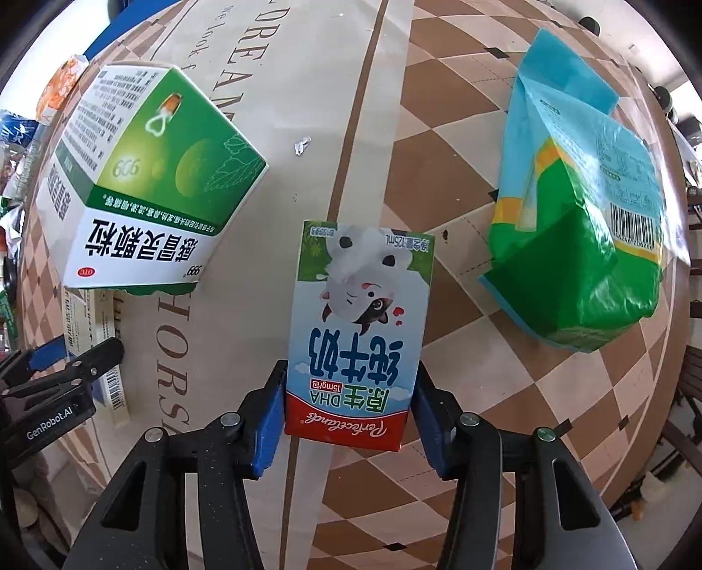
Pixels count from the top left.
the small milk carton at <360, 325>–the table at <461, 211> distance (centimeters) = 8
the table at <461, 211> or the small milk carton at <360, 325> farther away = table
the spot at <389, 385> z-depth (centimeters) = 10
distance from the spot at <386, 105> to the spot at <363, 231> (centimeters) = 8
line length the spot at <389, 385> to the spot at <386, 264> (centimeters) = 4
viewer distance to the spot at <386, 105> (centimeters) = 12
